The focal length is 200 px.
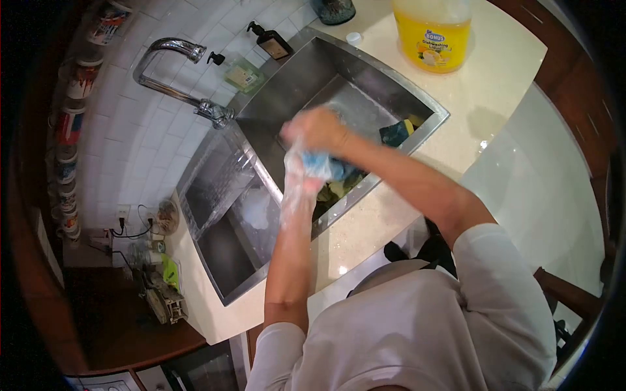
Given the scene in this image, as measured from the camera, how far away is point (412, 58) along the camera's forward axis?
0.318m

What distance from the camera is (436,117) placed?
1.038ft

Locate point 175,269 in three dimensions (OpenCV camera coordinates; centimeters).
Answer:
(-60.0, 30.7, 66.5)

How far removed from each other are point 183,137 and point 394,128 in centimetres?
67.4

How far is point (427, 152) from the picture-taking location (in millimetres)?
328

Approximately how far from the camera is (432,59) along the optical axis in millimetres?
271

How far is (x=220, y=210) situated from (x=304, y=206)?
1.088ft

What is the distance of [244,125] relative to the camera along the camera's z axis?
808 mm

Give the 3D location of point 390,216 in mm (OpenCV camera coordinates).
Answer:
(137, 36, 353)

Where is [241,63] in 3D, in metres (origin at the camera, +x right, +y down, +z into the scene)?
(-0.204, -0.369, 0.437)

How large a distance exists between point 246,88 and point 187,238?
56.4 centimetres

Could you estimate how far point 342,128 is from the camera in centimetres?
33.0

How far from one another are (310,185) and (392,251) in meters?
1.016

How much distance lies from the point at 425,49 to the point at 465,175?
0.247m

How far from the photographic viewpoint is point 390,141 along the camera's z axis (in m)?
0.506

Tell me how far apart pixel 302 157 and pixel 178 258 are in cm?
70.0

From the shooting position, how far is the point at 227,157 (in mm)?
632

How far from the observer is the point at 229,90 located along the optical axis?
547 millimetres
